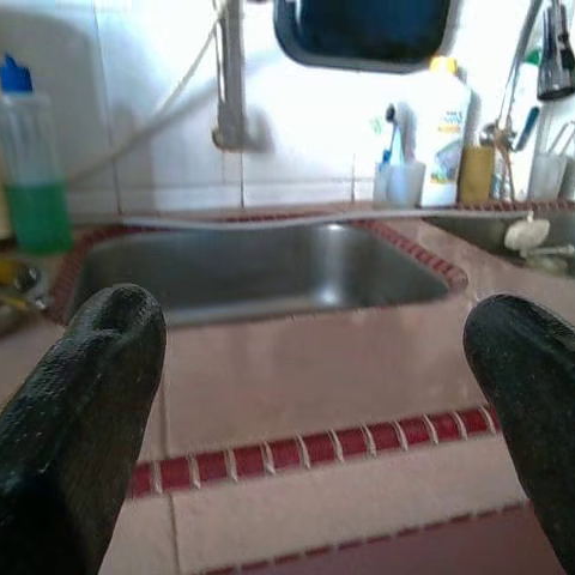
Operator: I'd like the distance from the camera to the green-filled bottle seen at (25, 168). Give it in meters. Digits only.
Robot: 0.497
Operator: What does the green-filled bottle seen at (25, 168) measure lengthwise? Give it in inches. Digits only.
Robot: 7.8
